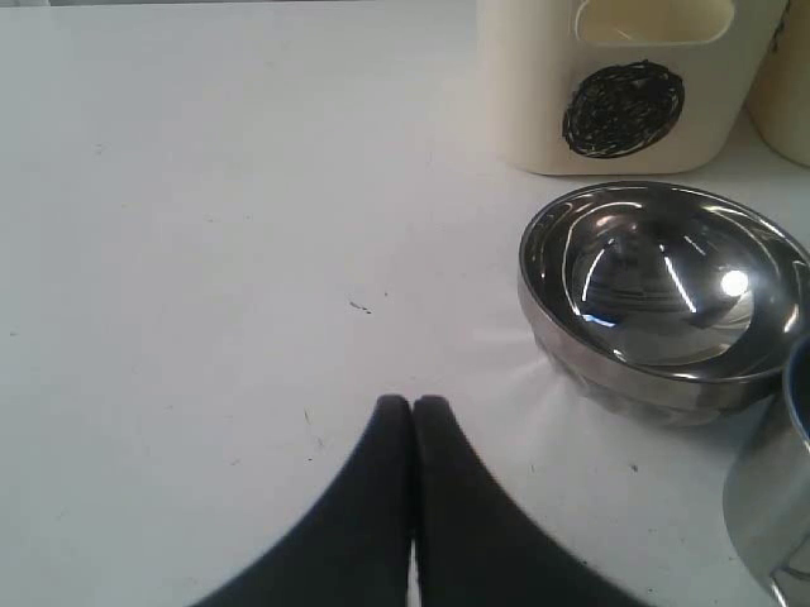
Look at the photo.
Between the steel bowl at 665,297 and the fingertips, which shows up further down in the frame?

The fingertips are further down in the frame.

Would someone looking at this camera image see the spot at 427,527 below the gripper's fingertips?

Yes.

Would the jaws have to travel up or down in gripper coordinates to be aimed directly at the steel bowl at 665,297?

It's down.

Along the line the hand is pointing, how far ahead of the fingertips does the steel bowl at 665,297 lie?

About 5.6 in, forward only.

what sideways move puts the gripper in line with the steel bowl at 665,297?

4.2 in right.

